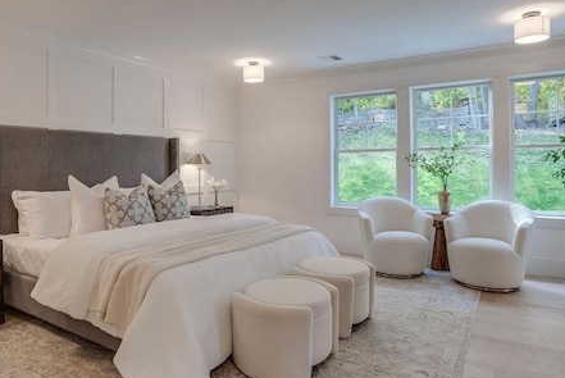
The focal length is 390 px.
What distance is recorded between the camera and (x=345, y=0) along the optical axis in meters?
3.21

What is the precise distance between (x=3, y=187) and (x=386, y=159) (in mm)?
4544

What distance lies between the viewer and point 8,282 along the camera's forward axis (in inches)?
125

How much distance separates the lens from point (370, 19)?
3678mm

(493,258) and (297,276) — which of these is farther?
(493,258)

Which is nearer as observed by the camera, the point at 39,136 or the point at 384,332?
the point at 384,332

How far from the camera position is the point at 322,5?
3297 mm

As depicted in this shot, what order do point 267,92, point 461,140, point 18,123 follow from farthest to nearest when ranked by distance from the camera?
1. point 267,92
2. point 461,140
3. point 18,123

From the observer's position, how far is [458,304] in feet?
12.3

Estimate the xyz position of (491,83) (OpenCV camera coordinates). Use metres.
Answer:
(2.50, -1.28, 4.88)

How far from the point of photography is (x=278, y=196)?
20.4 feet

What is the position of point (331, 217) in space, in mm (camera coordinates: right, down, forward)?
(695, 401, 5860)

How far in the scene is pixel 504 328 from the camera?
3.23 m

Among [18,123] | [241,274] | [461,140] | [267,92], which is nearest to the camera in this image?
[241,274]

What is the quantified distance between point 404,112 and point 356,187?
48.7 inches

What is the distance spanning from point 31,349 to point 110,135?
2385 millimetres

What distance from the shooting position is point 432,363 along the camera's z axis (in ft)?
8.68

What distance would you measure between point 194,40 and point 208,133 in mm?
1944

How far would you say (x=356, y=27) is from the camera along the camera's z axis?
3868 millimetres

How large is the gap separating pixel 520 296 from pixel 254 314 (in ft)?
9.70

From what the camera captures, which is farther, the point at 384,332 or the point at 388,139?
the point at 388,139

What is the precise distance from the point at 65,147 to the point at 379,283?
3.55 meters

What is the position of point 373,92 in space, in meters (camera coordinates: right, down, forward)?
(1.26, -1.35, 5.55)
